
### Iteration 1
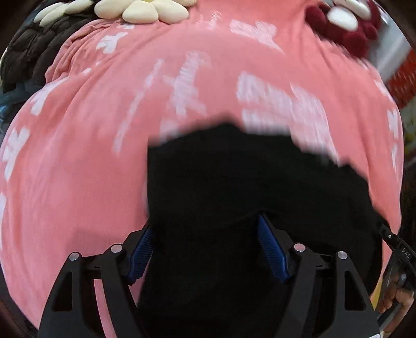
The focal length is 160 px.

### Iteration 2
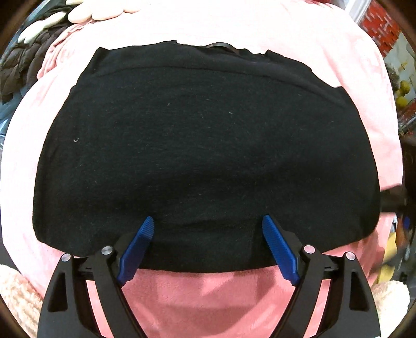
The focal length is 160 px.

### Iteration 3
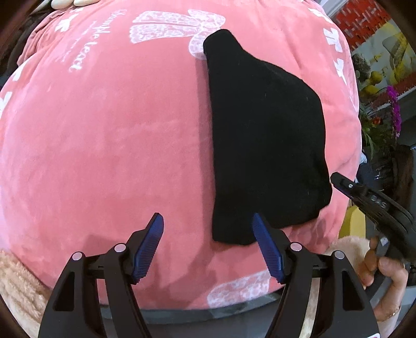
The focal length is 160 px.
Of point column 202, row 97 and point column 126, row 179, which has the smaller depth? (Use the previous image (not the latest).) point column 126, row 179
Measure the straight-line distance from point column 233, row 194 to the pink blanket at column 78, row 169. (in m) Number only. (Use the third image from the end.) 0.169
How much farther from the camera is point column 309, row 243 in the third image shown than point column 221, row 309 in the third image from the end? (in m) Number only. 0.139
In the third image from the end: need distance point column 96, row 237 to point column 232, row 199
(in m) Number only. 0.132
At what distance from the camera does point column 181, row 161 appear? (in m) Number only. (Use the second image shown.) 0.130
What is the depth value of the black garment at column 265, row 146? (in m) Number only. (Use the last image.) 0.203
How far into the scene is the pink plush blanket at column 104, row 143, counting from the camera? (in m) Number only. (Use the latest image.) 0.154
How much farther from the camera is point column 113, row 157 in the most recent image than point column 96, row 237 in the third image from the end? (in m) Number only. 0.041
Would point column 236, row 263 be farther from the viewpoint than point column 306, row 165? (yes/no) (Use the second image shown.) no
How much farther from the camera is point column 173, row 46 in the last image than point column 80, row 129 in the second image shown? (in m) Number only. 0.076
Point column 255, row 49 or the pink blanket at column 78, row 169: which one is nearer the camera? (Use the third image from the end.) pink blanket at column 78, row 169
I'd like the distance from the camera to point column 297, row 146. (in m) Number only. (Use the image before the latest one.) 0.148
